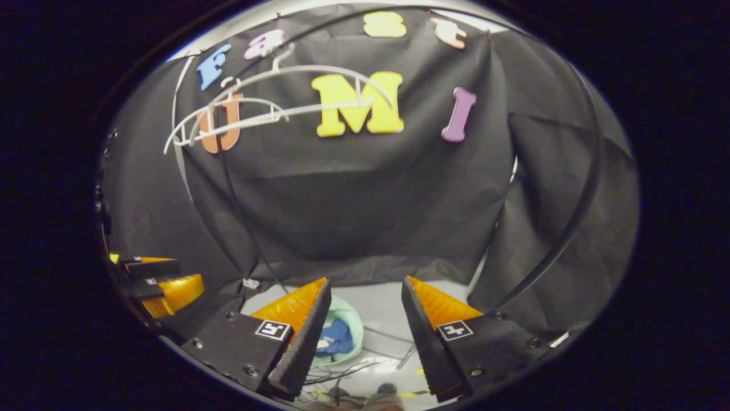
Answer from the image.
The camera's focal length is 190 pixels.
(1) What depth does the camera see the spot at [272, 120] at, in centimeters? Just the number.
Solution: 52.3
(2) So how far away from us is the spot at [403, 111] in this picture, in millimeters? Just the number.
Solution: 566
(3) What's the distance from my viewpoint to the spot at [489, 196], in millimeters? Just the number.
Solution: 796
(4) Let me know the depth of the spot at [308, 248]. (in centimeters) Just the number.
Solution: 90.7
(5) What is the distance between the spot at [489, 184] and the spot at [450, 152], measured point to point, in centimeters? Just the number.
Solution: 31.4
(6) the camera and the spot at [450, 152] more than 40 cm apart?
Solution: yes
